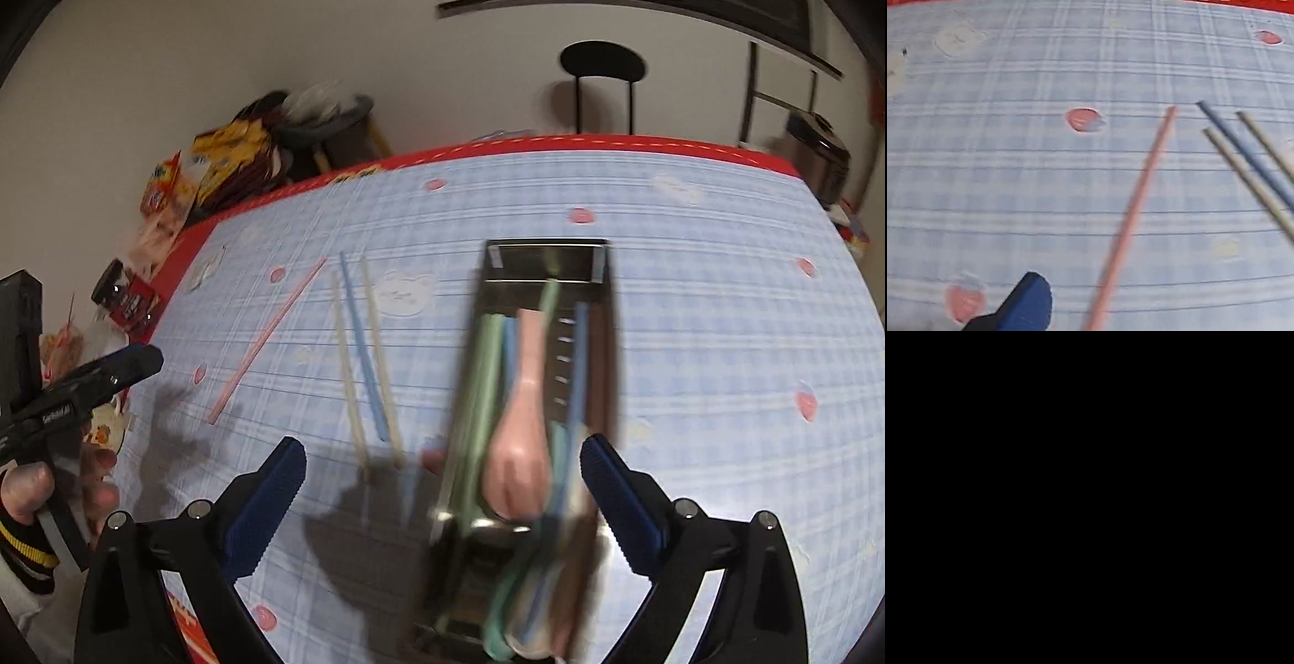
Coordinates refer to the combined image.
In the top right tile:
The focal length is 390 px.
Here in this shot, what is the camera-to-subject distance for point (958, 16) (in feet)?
1.303

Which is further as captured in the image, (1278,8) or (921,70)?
(1278,8)

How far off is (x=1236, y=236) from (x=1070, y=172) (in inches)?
4.86

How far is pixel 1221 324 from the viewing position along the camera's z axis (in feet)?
0.696

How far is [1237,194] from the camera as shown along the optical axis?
10.36 inches

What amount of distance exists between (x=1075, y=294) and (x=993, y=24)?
28.6 centimetres

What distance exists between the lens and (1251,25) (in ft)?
1.257

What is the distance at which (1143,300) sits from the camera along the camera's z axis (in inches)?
8.83

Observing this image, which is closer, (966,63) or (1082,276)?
(1082,276)

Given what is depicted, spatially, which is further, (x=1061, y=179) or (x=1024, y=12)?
(x=1024, y=12)

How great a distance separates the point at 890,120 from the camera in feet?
1.035

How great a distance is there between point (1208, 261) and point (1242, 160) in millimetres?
88

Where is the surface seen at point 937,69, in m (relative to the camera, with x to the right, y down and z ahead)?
(-0.152, -0.088, 0.348)

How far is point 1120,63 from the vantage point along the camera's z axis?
343 mm

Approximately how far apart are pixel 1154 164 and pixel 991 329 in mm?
209

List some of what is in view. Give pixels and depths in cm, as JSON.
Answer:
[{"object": "pink chopstick", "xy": [1125, 238], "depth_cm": 24.8}]

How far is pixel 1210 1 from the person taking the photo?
409 millimetres

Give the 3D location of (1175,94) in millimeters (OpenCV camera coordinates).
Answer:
(70, -61, 321)
